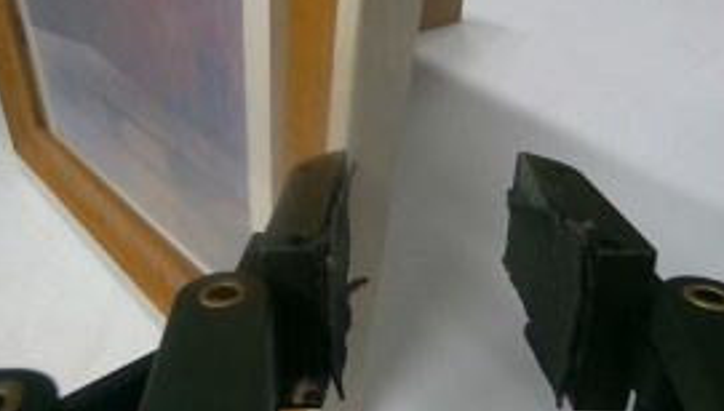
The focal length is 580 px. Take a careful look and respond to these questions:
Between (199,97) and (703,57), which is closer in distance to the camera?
(199,97)

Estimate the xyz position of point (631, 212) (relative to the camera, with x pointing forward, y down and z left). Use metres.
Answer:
(0.229, 0.003, -0.108)

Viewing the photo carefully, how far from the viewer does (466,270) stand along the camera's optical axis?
0.232 m

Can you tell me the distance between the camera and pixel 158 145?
0.208 metres

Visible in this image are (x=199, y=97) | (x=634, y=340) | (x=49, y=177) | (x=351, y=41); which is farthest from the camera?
(x=49, y=177)

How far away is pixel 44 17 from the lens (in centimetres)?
23.7

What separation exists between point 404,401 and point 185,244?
0.099m

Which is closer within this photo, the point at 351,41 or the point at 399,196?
the point at 351,41

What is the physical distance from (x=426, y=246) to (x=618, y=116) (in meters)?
0.108

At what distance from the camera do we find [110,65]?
21.2 cm

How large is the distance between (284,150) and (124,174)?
0.118 metres

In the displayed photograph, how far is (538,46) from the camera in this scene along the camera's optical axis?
0.295 meters

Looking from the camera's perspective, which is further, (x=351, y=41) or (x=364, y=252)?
(x=364, y=252)

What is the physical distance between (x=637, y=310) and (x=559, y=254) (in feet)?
0.041

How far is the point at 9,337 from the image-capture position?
261 mm

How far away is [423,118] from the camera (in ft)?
0.928

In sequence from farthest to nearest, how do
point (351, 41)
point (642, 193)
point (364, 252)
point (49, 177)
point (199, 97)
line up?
point (49, 177), point (642, 193), point (199, 97), point (364, 252), point (351, 41)

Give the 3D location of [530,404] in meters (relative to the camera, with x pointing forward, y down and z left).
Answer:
(0.198, 0.067, -0.057)

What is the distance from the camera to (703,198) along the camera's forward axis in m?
0.226

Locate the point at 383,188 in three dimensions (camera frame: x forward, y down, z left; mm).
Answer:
(131, -4, -5)

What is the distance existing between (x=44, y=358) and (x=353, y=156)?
0.206 m

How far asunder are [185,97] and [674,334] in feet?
0.516

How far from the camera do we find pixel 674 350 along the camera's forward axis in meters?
0.063
